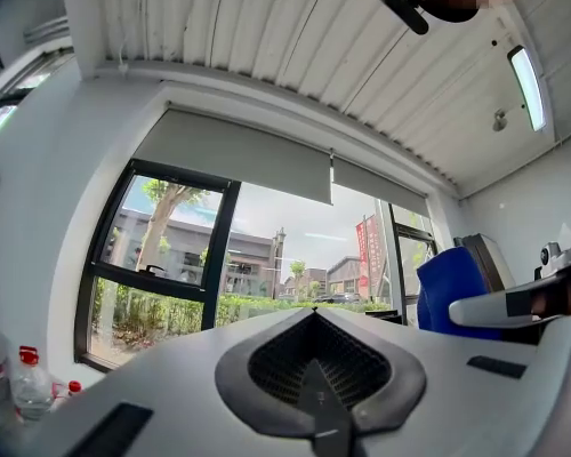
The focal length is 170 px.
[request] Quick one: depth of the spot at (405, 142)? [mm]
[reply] 1779 millimetres
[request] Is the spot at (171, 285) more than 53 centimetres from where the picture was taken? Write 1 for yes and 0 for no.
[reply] 1
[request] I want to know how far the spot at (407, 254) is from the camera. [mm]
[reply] 1872 millimetres
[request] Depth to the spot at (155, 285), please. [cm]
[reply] 100.4 centimetres
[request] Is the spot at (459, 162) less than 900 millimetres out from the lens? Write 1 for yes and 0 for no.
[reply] 0
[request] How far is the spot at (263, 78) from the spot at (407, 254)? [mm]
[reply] 2620 millimetres
